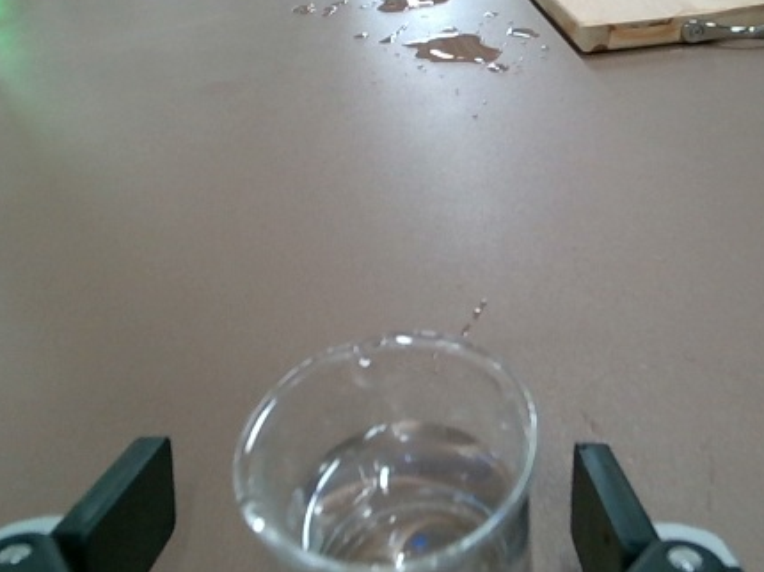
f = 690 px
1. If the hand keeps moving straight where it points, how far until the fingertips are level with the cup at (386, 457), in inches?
0.4 in
